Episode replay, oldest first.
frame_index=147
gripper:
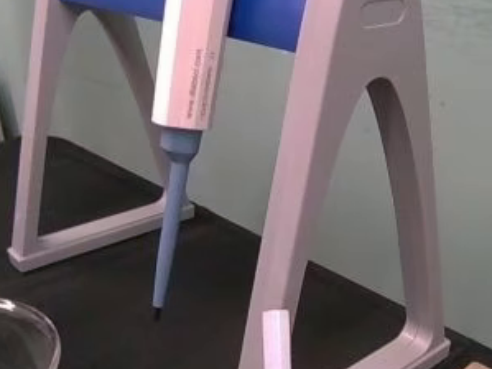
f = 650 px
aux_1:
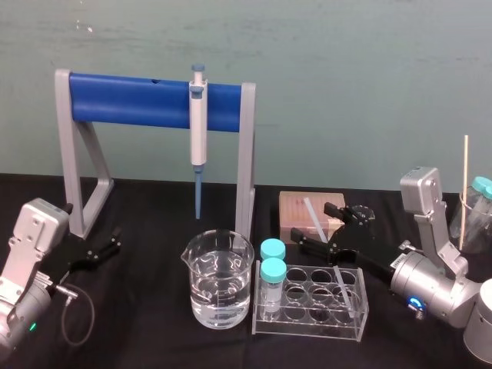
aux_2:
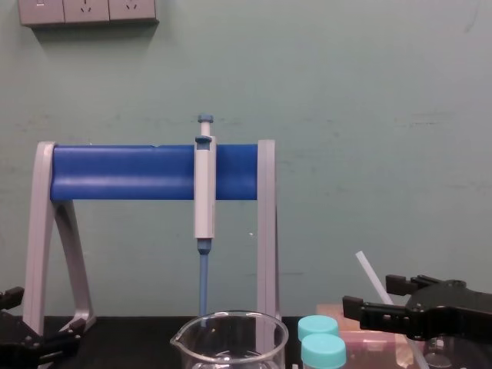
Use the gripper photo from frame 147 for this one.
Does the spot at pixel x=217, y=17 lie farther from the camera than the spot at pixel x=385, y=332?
no
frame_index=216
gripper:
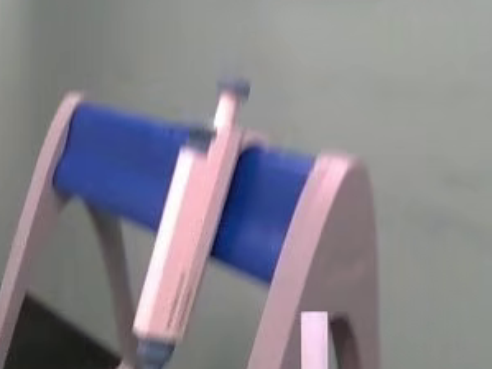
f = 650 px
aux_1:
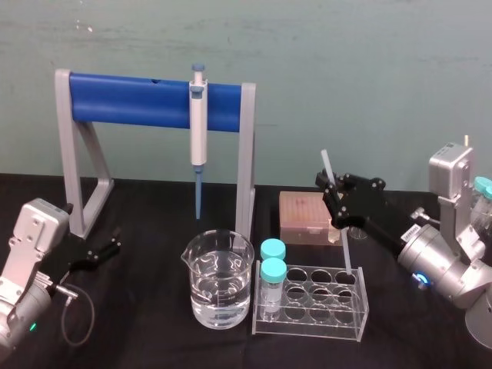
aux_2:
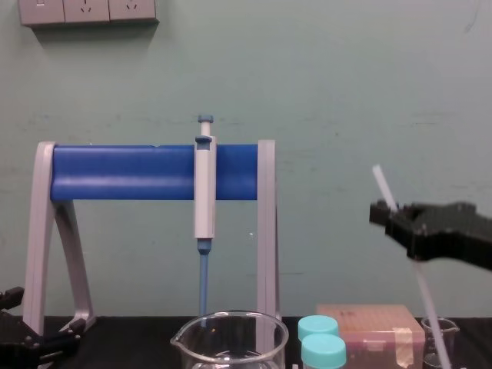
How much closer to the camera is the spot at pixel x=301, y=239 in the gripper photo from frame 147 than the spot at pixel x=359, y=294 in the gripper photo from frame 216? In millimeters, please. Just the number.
48
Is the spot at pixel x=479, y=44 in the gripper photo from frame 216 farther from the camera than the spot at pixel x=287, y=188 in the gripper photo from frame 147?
yes
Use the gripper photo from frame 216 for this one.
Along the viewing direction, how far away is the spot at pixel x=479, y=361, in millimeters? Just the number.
663
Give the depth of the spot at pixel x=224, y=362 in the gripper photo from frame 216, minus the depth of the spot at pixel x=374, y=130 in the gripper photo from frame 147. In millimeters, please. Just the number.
182
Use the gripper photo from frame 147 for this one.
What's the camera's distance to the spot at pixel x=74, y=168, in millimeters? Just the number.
710
